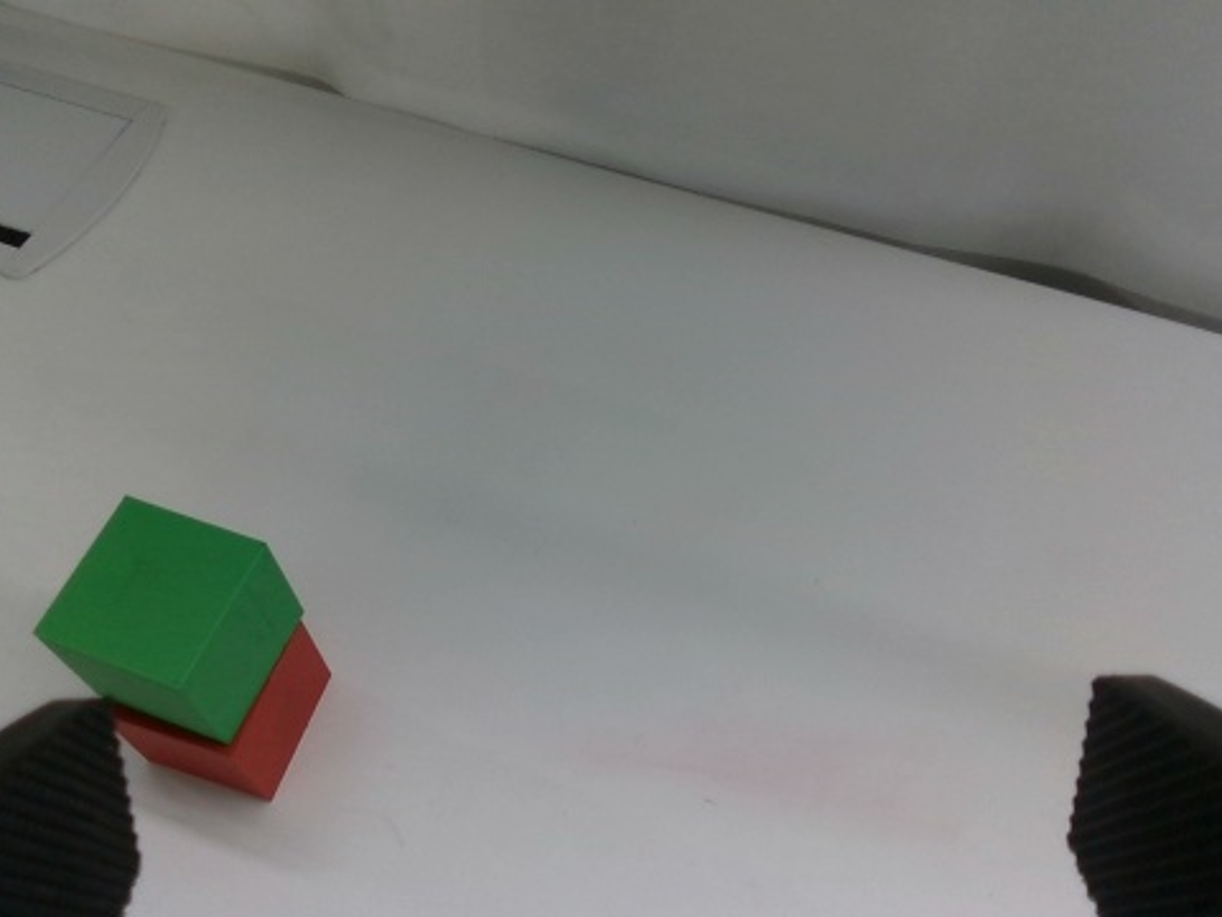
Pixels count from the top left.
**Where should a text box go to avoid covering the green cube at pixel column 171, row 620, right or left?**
Right

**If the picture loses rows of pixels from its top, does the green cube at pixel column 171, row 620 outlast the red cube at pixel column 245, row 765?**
No

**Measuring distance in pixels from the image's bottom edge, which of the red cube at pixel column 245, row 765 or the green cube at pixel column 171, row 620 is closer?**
The red cube

